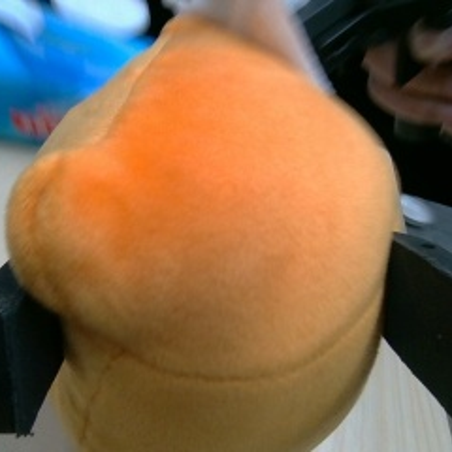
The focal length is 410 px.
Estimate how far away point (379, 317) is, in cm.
8.6
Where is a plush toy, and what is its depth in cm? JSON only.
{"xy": [206, 211], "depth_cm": 6.8}
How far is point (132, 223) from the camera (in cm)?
6.7
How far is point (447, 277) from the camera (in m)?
0.073
